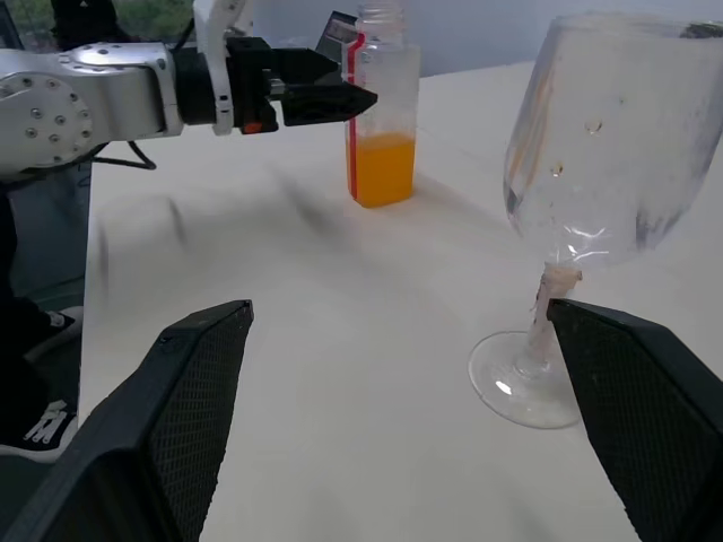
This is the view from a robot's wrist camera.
Input: Is the surface at [329, 246] nearer than 50 cm to the camera or not? Answer yes or no.
Output: Yes
Input: is the surface at [94, 72] nearer to camera compared to the surface at [704, 27]
Answer yes or no.
Output: No
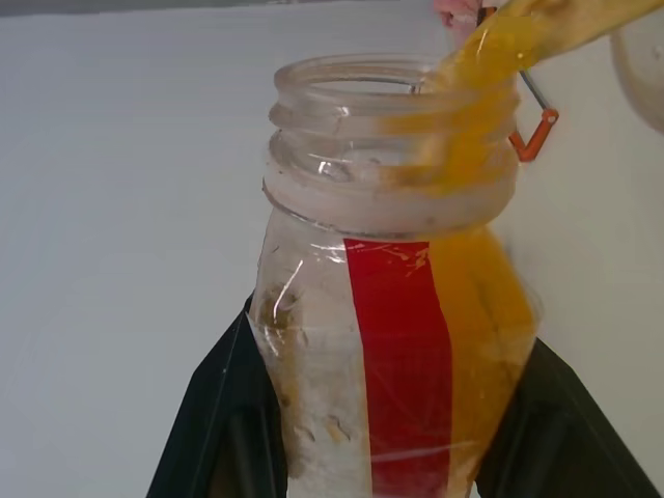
Input: Is the surface at [385, 409] nearer than 4.8 cm to the camera or not? Answer yes or no.
Output: No
